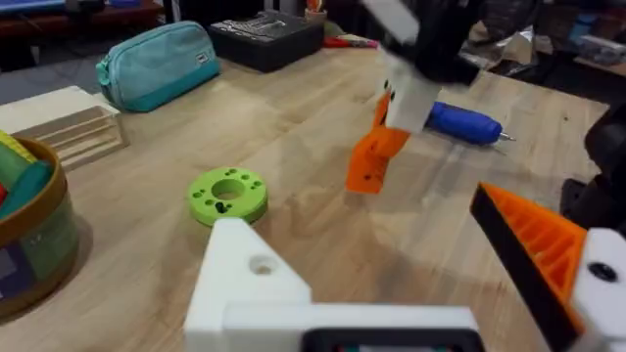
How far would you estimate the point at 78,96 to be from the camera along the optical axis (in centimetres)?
47.9

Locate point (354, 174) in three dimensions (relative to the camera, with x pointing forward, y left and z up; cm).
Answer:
(40.1, -4.6, 0.2)

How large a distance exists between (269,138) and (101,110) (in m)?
0.227

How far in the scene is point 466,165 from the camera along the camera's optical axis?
531 millimetres

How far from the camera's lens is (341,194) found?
451 millimetres

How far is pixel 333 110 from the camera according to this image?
62.7 cm

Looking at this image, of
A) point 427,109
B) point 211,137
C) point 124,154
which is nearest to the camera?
point 427,109

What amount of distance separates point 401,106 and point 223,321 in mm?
278

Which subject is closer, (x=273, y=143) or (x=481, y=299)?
(x=481, y=299)

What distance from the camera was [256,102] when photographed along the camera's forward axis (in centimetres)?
62.7

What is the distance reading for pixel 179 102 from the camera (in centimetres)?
60.1

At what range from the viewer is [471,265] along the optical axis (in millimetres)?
378

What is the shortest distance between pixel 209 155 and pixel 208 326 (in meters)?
0.419

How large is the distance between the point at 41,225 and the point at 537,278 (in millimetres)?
316

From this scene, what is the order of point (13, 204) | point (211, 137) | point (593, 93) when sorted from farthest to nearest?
point (593, 93) → point (211, 137) → point (13, 204)

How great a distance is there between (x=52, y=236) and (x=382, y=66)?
72.1cm

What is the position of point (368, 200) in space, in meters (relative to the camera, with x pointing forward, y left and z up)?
(0.446, -0.070, -0.031)

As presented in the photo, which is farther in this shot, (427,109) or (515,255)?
(427,109)

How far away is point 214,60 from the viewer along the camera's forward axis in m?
0.689

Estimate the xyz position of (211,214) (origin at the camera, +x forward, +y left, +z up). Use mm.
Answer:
(372, 107, -41)

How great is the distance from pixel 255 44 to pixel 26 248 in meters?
0.552

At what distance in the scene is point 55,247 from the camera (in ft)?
0.940
